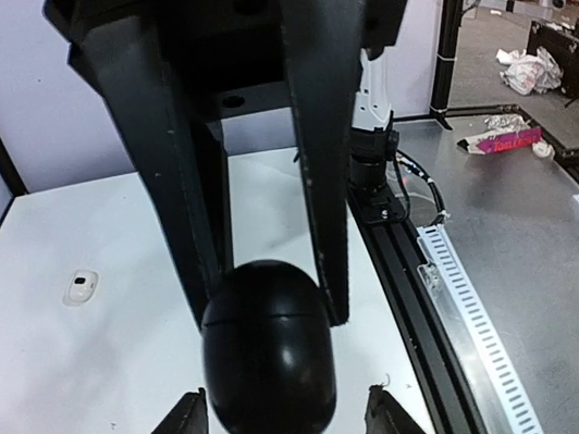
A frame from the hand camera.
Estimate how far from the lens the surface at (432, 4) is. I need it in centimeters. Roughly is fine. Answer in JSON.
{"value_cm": 64}
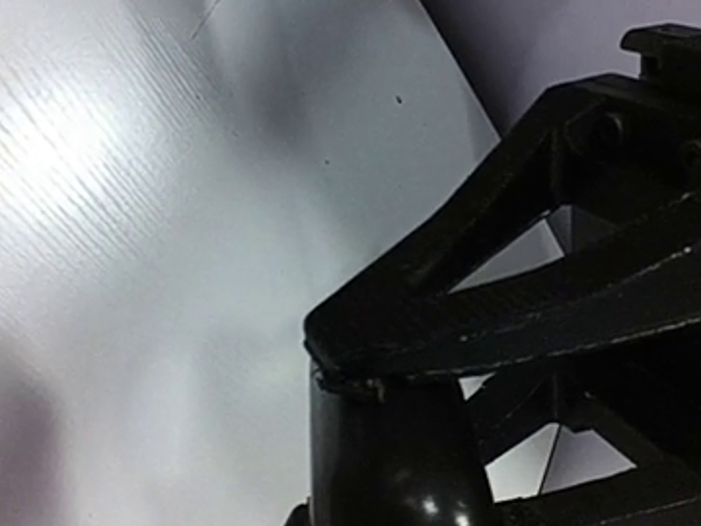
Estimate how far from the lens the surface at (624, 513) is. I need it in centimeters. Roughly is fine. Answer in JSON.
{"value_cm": 11}
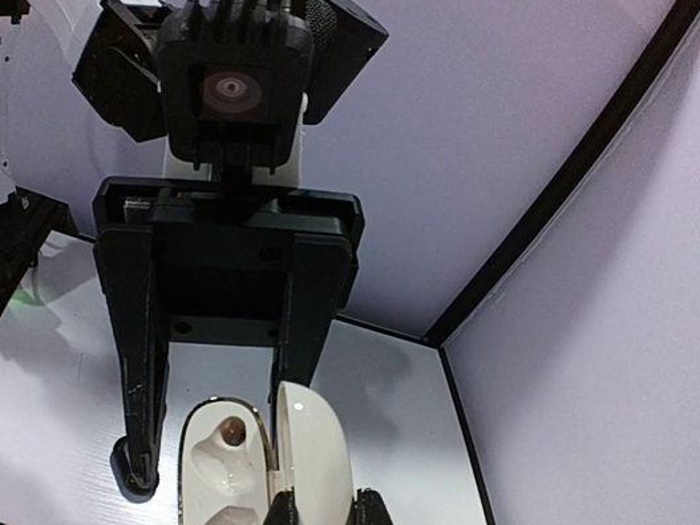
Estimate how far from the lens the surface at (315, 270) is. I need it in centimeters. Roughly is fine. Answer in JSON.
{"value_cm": 15}
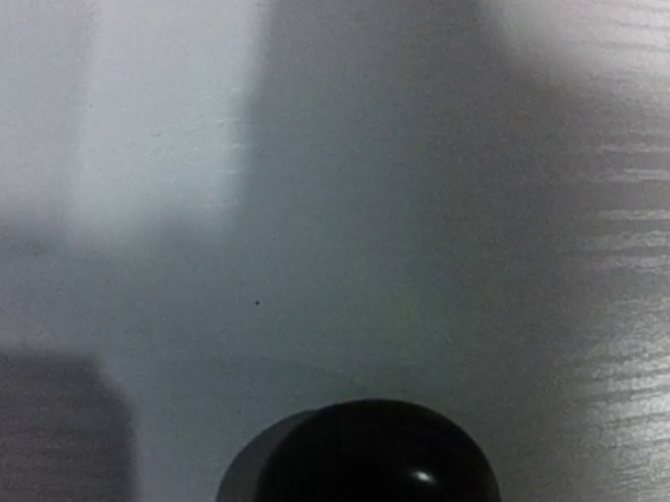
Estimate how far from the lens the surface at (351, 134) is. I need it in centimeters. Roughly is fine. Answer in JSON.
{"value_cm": 9}
